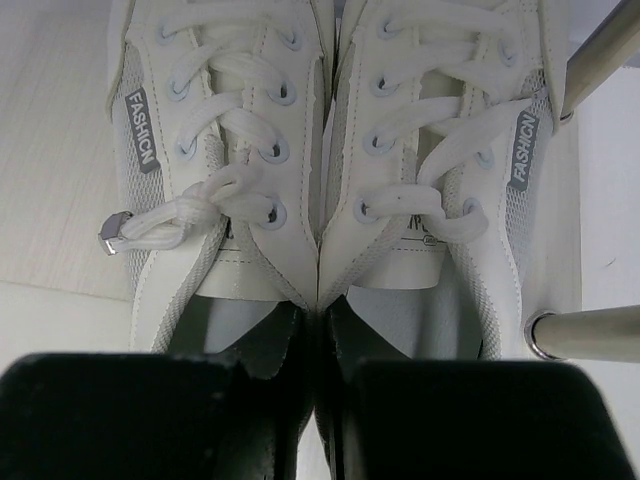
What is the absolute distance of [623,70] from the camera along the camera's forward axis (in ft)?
1.163

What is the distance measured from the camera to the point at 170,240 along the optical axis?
109 millimetres

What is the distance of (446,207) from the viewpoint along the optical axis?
0.383 ft

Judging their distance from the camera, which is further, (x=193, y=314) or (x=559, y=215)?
(x=559, y=215)

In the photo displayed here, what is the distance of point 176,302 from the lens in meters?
0.116

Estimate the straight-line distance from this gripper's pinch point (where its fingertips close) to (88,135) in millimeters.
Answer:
210

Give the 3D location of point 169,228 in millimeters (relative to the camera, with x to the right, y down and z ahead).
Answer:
(-42, -3, 109)

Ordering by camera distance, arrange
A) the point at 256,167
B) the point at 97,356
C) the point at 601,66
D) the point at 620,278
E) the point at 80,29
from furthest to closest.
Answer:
the point at 620,278
the point at 80,29
the point at 601,66
the point at 256,167
the point at 97,356

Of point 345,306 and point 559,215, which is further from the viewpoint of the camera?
point 559,215

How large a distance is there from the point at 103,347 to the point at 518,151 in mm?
234

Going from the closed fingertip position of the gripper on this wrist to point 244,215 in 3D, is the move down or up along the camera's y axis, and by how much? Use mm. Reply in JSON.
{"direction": "up", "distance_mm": 24}

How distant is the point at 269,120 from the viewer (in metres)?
0.115

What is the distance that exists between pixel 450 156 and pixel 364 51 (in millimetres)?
43

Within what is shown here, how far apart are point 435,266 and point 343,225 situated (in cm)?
3.3

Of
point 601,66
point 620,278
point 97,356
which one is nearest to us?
point 97,356

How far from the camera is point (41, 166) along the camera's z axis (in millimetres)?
255

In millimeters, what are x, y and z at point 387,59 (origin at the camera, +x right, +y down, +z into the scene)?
(21, -56, 122)

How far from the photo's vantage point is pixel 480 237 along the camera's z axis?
0.118 metres

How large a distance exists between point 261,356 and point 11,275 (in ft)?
0.776

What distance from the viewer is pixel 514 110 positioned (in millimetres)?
123

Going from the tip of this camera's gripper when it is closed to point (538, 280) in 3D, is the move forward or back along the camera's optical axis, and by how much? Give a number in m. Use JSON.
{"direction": "forward", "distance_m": 0.093}

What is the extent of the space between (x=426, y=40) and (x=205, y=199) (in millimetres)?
85

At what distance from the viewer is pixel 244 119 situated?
0.367 ft

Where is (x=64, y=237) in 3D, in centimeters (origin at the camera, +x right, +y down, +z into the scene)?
(-16.1, -0.1, 24.3)

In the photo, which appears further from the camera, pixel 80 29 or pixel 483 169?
pixel 80 29

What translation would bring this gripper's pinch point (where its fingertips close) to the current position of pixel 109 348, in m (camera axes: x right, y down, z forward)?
(-0.120, 0.045, 0.076)

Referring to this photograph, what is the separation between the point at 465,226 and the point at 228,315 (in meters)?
0.079
